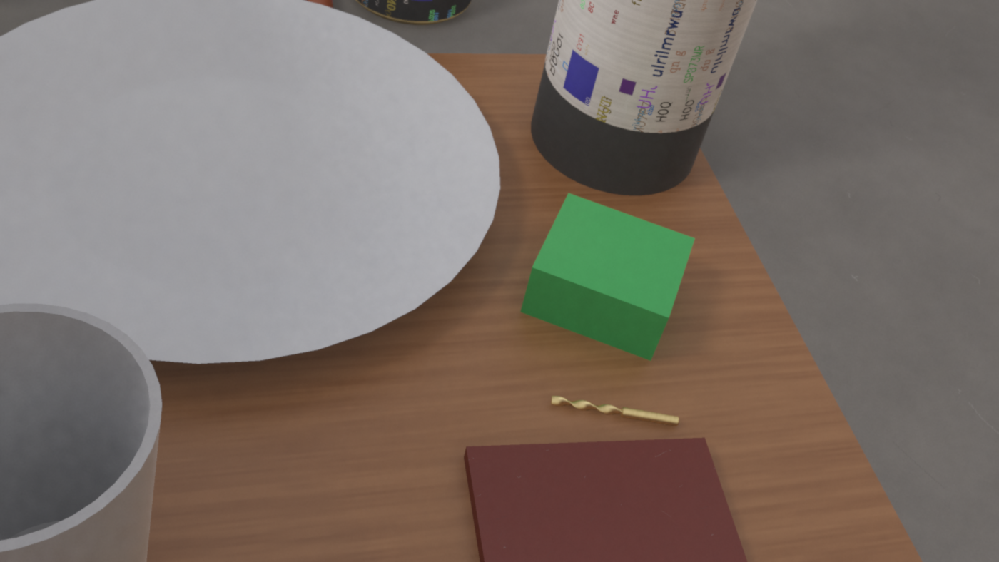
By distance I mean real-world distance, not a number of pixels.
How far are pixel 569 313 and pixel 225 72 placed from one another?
22.2 cm

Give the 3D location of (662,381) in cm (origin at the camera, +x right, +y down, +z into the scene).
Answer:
(6.8, 4.2, 43.8)

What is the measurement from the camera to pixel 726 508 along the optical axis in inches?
15.38

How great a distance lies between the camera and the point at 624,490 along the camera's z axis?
38.9cm

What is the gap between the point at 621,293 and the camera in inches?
16.96

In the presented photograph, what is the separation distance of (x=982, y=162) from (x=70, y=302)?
48.4 cm

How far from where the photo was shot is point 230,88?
0.519 meters

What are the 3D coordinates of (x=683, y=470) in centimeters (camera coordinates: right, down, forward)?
(7.1, 7.3, 40.0)

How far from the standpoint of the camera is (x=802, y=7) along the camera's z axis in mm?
681

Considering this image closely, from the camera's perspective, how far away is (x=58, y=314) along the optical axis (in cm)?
29.1

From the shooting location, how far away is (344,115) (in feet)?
1.703

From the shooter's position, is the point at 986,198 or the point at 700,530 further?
the point at 986,198

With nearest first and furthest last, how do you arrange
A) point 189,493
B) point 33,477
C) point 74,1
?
point 33,477 < point 189,493 < point 74,1

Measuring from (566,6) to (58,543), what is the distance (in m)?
0.327

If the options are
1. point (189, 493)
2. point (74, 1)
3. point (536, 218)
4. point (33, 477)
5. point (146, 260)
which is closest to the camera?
point (33, 477)

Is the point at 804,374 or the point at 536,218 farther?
the point at 536,218

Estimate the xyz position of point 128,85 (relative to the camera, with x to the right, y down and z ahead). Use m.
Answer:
(-0.180, -0.095, 0.506)

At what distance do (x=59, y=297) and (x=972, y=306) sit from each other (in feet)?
1.346

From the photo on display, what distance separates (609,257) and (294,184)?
14.9cm

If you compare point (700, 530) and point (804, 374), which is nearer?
point (700, 530)

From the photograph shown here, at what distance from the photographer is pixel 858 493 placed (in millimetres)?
415

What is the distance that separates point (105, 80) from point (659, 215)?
0.906ft

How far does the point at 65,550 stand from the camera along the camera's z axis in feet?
0.837
